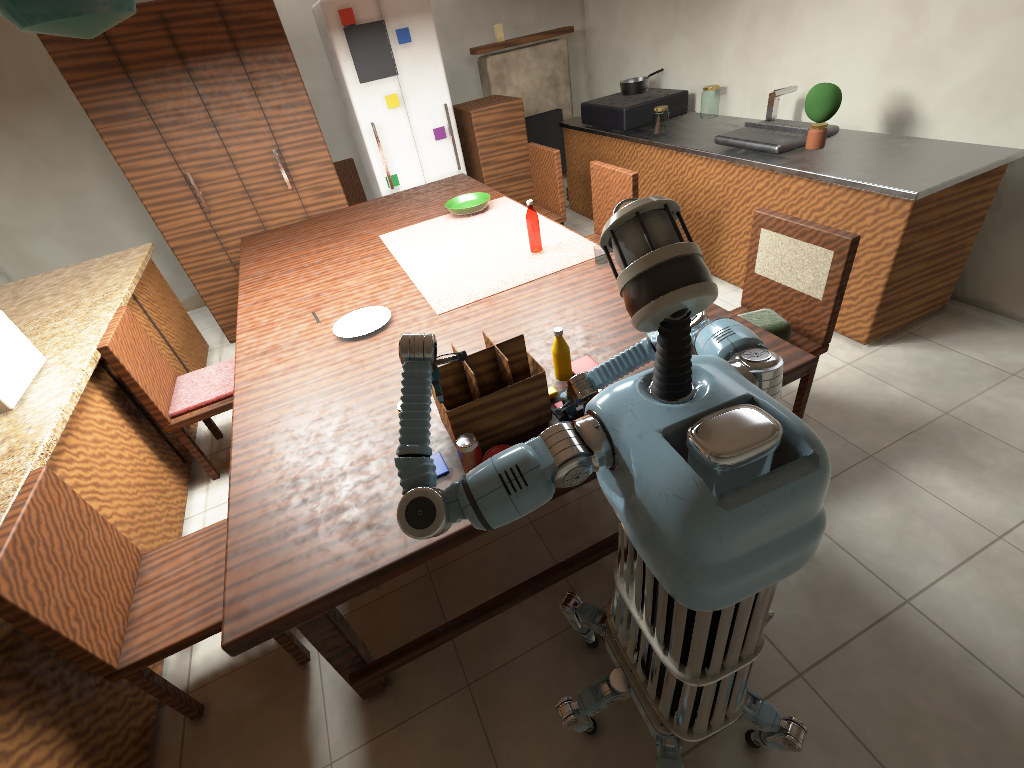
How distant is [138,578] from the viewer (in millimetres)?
1763

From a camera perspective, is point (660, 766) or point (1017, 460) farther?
point (1017, 460)

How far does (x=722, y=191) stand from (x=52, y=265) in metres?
5.67

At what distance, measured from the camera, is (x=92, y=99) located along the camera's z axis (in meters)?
3.04

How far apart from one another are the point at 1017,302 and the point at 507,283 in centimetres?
288.9

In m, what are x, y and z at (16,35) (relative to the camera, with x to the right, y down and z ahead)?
(-3.670, -2.582, 3.573)

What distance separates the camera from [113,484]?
2121mm

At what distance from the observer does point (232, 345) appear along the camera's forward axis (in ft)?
13.54

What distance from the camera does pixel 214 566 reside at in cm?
174.9

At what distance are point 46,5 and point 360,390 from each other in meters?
1.56

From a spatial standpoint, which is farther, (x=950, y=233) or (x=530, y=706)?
(x=950, y=233)

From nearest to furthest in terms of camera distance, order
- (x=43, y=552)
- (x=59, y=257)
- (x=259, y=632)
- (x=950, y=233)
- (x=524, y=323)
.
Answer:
(x=259, y=632)
(x=43, y=552)
(x=524, y=323)
(x=950, y=233)
(x=59, y=257)

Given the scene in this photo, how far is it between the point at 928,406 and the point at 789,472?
2321mm

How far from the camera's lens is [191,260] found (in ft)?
12.17

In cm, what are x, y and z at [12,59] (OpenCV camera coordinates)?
(-375.3, -243.8, 362.4)

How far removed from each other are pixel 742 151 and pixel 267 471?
10.781 ft

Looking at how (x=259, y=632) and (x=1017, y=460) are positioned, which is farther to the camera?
(x=1017, y=460)

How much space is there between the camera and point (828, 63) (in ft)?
10.28

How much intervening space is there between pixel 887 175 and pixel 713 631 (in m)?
2.60

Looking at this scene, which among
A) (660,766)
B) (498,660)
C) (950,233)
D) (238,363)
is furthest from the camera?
(950,233)

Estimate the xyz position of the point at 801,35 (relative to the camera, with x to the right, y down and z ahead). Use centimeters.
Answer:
(193.2, -232.6, 321.9)

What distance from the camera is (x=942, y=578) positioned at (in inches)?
68.62

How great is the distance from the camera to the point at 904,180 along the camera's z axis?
2.35m
